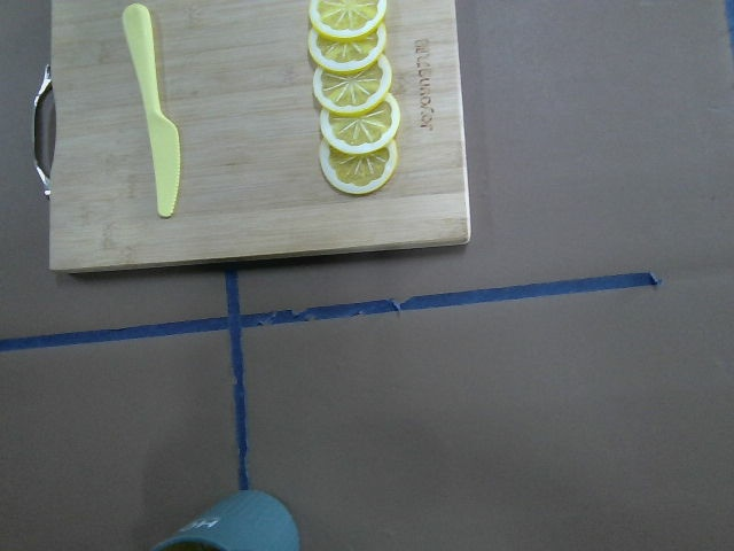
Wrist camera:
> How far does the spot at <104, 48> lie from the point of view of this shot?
0.43 meters
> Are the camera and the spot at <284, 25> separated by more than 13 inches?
yep
